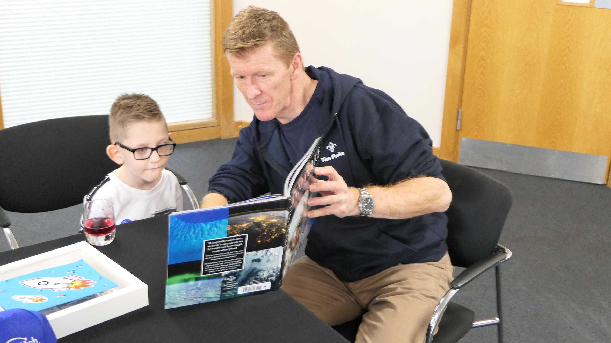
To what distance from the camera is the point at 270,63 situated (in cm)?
154

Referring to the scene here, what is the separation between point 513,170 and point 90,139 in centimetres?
321

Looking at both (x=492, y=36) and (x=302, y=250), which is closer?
(x=302, y=250)

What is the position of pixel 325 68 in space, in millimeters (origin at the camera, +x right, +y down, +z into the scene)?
(62, -327, 1781)

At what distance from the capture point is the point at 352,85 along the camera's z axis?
5.46ft

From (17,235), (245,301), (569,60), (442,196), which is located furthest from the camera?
(569,60)

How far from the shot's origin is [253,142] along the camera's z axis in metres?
1.81

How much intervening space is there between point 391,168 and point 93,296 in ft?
2.83

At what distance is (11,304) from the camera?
3.54 ft

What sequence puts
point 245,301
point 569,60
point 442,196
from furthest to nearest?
point 569,60 > point 442,196 > point 245,301

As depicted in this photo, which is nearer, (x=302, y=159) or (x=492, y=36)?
(x=302, y=159)

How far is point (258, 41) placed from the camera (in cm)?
151

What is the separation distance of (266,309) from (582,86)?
352 centimetres

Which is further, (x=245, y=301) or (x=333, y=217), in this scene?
(x=333, y=217)

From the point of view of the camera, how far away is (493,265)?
1.56 meters

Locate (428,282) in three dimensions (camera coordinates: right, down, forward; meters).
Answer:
(0.35, 0.31, 1.58)

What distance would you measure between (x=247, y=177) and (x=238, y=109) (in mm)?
3158

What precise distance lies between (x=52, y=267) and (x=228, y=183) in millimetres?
615

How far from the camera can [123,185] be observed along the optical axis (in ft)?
6.00

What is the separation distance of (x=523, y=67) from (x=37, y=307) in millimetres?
3742

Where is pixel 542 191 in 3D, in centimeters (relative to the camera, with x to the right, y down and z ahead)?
(164, 14, 390)

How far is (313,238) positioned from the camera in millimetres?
1742

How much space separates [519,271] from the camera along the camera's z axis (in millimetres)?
2928
